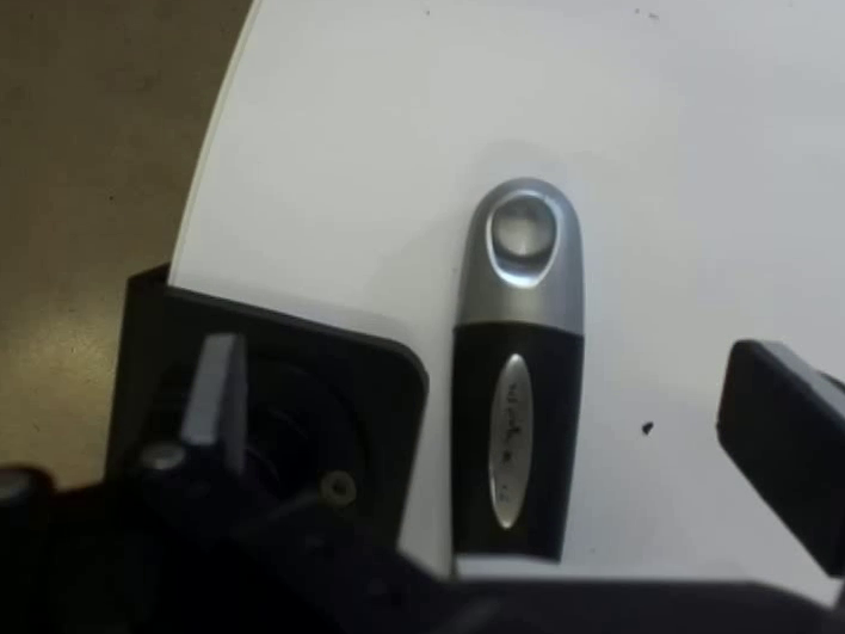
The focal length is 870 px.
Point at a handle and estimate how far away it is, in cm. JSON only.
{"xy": [519, 359], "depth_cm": 19.3}
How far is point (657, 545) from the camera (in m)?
0.210
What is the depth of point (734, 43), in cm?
19.1
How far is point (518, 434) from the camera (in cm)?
19.1
